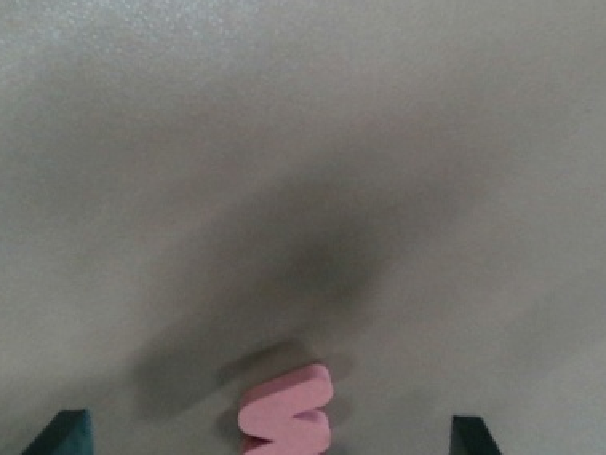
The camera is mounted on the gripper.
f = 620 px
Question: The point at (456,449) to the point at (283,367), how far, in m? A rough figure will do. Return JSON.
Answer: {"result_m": 0.05}

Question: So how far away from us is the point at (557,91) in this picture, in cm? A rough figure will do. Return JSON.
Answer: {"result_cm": 15}

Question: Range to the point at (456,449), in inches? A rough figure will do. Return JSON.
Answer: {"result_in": 5}

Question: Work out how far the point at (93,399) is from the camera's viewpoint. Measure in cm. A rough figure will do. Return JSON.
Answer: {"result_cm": 16}

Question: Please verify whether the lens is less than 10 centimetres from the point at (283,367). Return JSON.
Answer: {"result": false}

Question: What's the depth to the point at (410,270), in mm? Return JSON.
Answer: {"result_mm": 162}

